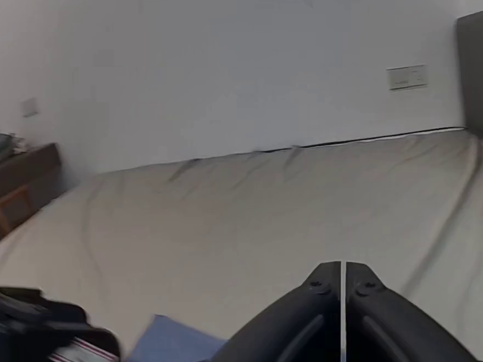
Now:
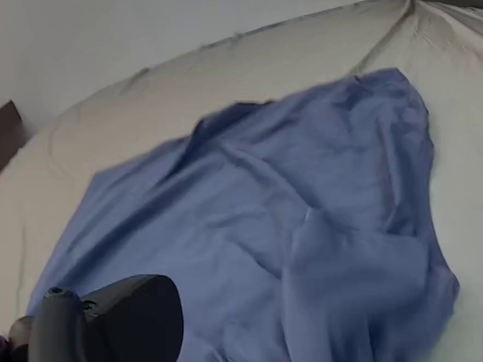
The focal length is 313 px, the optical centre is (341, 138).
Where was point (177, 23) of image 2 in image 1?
[235, 122]
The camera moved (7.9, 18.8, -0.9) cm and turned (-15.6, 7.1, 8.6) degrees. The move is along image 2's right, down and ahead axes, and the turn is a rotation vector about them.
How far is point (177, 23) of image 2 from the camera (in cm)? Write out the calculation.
Same point in image 1: (235, 122)
Lens distortion: too large to triangulate
Estimated depth ≈ 126.9 cm
